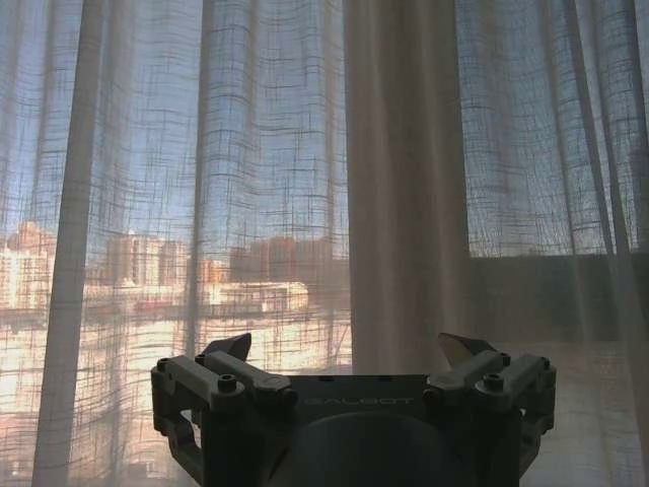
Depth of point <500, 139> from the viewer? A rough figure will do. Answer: It's about 26 inches away.
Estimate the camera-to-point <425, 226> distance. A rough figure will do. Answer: I'd say 25 inches.
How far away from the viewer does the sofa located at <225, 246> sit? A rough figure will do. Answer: I can't find the sofa in this picture.
